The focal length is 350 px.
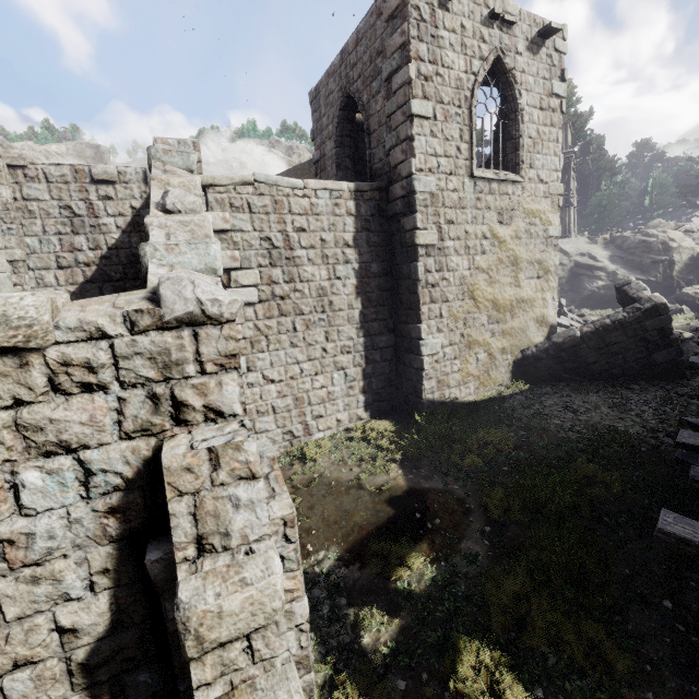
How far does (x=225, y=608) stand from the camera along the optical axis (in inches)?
105

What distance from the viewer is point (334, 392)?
388 inches

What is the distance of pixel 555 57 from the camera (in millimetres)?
10523

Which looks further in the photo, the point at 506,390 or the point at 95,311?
the point at 506,390

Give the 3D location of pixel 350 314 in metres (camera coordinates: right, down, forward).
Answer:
(0.02, -0.99, 9.77)

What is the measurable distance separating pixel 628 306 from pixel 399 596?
10110 millimetres

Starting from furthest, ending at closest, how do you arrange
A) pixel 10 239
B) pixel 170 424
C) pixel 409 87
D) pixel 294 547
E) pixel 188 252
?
1. pixel 10 239
2. pixel 409 87
3. pixel 188 252
4. pixel 294 547
5. pixel 170 424

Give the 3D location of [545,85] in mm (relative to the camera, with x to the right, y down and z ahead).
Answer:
(5872, -7901, 10469)

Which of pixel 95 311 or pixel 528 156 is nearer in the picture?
pixel 95 311

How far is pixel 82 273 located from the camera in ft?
34.4

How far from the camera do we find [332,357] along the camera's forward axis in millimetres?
9680

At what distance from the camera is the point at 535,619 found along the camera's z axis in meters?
4.76

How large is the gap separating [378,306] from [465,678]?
7.93m

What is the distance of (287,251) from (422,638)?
7968 millimetres

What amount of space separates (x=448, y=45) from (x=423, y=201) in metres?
3.85

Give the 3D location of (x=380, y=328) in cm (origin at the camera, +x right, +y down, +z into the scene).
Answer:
(92, -63, 1030)

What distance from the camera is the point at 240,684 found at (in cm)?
287

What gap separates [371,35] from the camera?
9359 mm

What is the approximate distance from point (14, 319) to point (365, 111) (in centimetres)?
1033

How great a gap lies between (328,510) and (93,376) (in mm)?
5599

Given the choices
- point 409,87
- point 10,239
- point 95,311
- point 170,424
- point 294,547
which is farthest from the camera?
point 10,239

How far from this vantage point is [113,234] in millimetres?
10648
